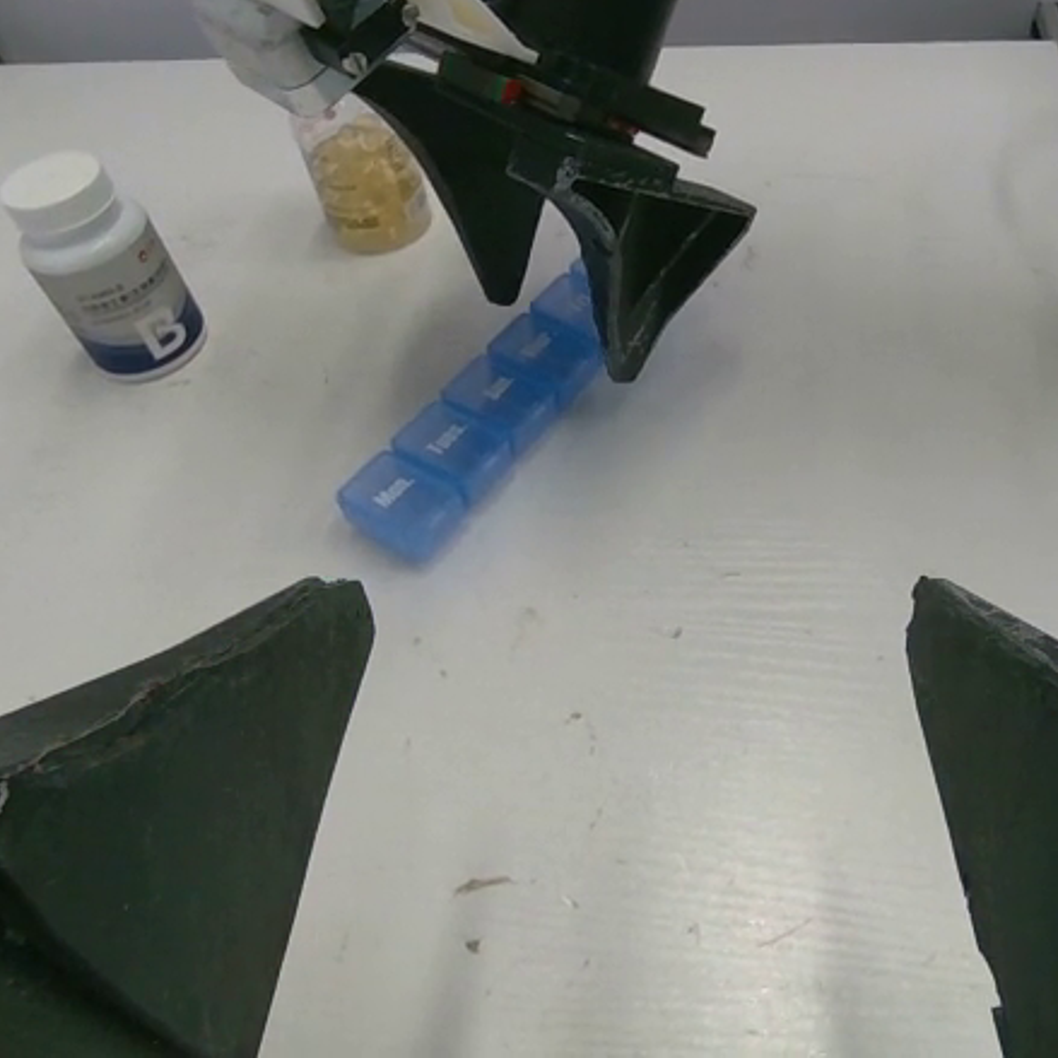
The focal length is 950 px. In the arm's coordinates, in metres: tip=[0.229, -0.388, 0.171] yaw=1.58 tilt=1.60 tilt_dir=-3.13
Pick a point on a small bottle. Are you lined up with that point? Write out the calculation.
Small bottle: at (92, 251)
Spot straight below the gripper: (683, 907)
Gap right in the picture ≈ -0.223 m
Gap up in the picture ≈ 0.223 m
Picture right, in the arm's axes = (cos(yaw), sin(yaw)) = (cos(1.58), sin(1.58)) = (-0.009, 1.000)
Picture up, in the arm's axes = (-sin(yaw), cos(yaw)) = (-1.000, -0.009)
Move = gap right * picture right + gap up * picture up = -0.223 * (-0.009, 1.000) + 0.223 * (-1.000, -0.009) = (-0.221, -0.225) m
New position = tip + move = (0.229, -0.388) + (-0.221, -0.225) = (0.008, -0.613) m
Distance to move = sqrt((-0.221)^2 + (-0.225)^2) = 0.315 m
Lined up (within 0.02 m)? 0.315 >= 0.02, so no
